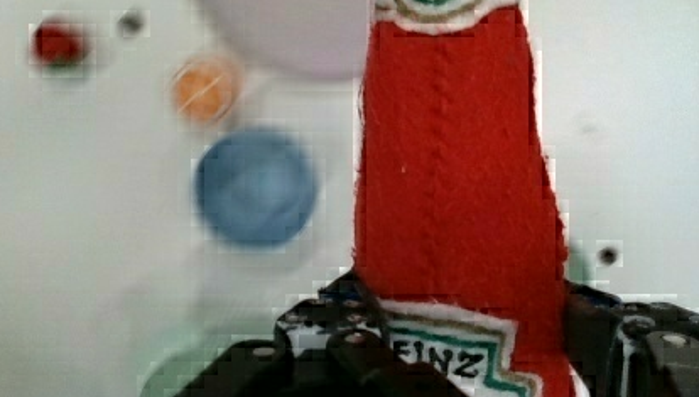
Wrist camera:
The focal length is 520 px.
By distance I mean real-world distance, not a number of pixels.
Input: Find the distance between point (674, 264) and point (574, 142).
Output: 13.7 centimetres
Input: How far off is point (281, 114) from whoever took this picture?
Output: 49.1 centimetres
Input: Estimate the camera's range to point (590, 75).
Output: 49.7 centimetres
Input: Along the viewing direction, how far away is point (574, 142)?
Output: 48.4 centimetres
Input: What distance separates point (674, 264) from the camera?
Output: 46.1 centimetres
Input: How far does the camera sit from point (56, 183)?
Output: 48.1 centimetres
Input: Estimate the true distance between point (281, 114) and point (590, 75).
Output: 29.7 centimetres
